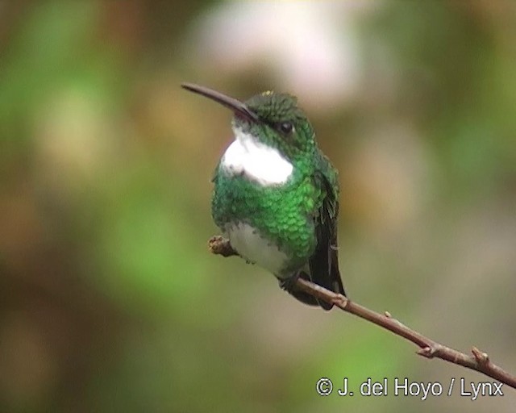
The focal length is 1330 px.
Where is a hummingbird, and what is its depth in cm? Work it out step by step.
Location: (278, 193)
Endpoints: (247, 101), (315, 304)
Span in pixels = √((315 − 247)² + (304 − 101)²) = 214 px
Actual span ≈ 5.8 cm
Depth = focal length × actual span / span in pixels = 1330 × 5.8 / 214 = 36.0 cm
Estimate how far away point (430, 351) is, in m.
0.33
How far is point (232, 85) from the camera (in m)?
0.48
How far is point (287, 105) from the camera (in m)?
0.34
